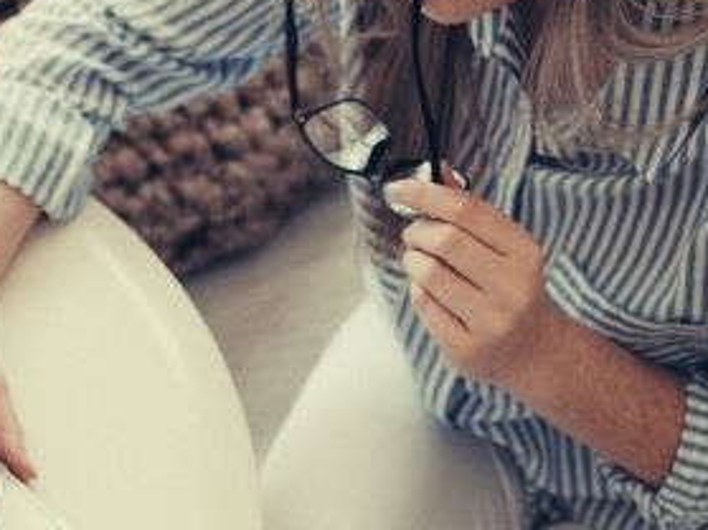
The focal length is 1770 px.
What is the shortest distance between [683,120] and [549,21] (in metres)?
0.08

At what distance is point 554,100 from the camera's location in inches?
34.3

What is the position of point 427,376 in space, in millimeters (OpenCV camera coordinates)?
(42, 64, 1035)

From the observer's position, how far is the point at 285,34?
3.11 ft

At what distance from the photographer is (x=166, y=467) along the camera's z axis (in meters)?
0.83

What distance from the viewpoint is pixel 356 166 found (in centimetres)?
92

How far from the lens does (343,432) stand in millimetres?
1051

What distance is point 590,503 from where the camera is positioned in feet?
3.44

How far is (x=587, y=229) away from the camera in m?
0.93

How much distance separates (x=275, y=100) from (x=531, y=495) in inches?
19.6

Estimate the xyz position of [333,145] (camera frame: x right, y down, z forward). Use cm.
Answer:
(-1, -7, 108)

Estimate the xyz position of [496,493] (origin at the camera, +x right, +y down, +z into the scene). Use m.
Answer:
(0.08, 0.13, 1.06)

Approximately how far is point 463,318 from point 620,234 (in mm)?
132

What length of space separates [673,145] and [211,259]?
2.51 feet

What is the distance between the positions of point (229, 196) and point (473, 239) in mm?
697

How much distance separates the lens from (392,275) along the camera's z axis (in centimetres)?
102

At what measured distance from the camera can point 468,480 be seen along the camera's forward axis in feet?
3.45

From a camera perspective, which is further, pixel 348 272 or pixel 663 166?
pixel 348 272

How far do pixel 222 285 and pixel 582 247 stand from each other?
66 cm

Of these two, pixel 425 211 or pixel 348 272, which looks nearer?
pixel 425 211
